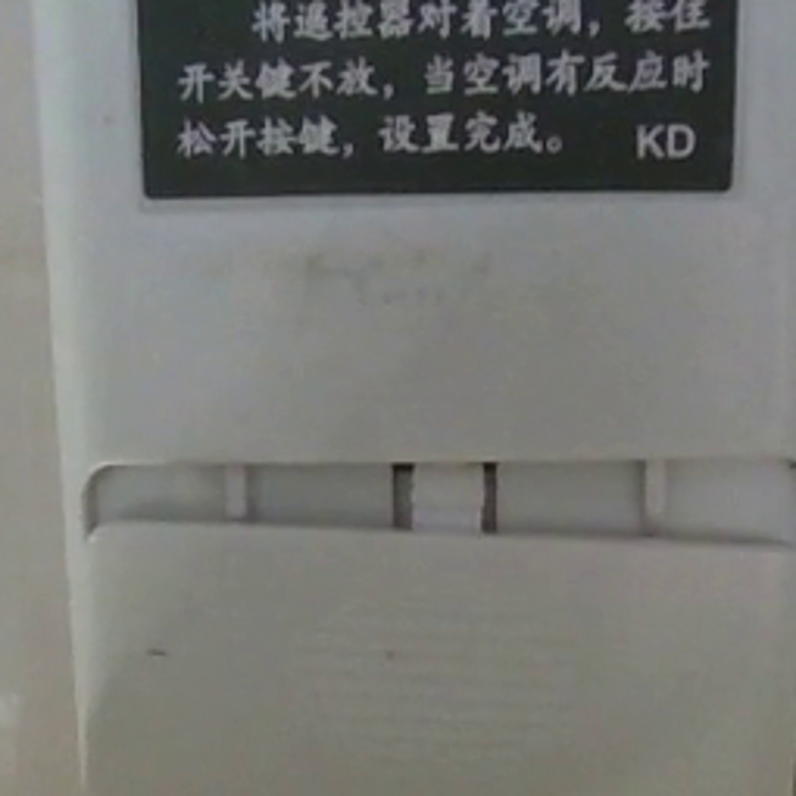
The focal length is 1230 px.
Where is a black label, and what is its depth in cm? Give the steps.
Location: (507, 48)
Endpoints: (137, 55), (736, 44)
Apparent size = sqrt((736 - 137)^2 + (55 - 44)^2) = 599 px
Physical size ≈ 3.7 cm
Distance from the camera = focal length * physical size / apparent size = 1230 * 3.7 / 599 = 7.6 cm
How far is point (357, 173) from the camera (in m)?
0.076
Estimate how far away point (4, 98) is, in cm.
9.4
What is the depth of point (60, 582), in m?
0.101
